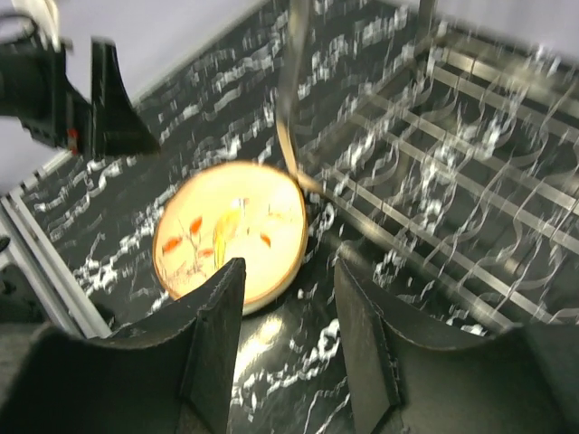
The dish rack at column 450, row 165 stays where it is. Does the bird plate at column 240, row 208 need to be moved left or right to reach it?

Right.

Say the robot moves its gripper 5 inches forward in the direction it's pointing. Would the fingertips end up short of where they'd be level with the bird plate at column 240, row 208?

Yep.

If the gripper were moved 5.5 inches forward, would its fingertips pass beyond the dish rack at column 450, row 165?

Nope.

